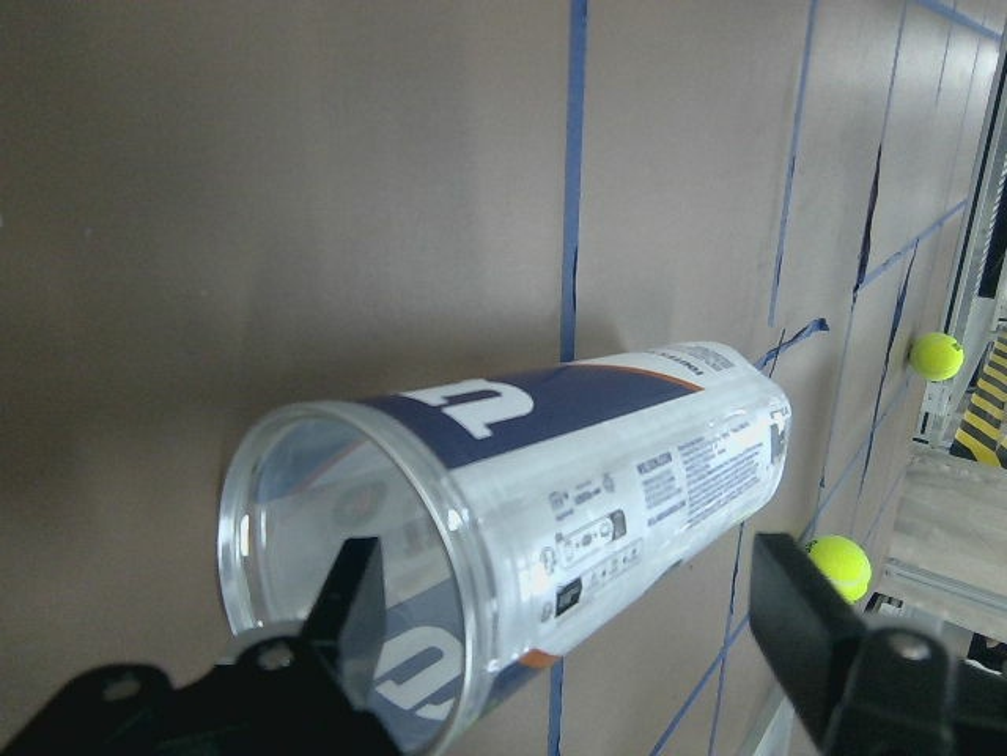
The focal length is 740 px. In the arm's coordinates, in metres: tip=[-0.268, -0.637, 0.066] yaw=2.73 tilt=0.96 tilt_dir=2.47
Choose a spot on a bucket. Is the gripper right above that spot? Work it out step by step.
Bucket: at (630, 489)
Where the gripper would land: (569, 554)
Offset right in the picture ≈ 0.027 m
Offset up in the picture ≈ 0.002 m
Picture right, in the arm's axes = (cos(yaw), sin(yaw)) = (cos(2.73), sin(2.73)) = (-0.916, 0.400)
Picture up, in the arm's axes = (-sin(yaw), cos(yaw)) = (-0.400, -0.916)
Move = offset right · picture right + offset up · picture up = 0.027 · (-0.916, 0.400) + 0.002 · (-0.400, -0.916) = (-0.026, 0.009) m
Target = tip + move = (-0.268, -0.637) + (-0.026, 0.009) = (-0.294, -0.628) m
Distance to move = √((-0.026)² + 0.009²) = 0.028 m
Lined up (within 0.02 m)? 0.028 ≥ 0.02, so no
